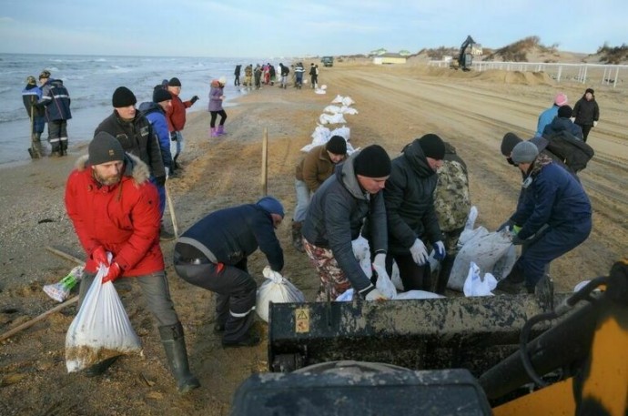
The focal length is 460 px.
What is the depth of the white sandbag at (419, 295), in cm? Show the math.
Endpoints: (395, 296), (444, 296)
Actual span: about 35.8 cm
Span in pixels = 444 - 395 = 49 px
Depth = focal length * actual span / span in pixels = 460 * 35.8 / 49 = 336.1 cm
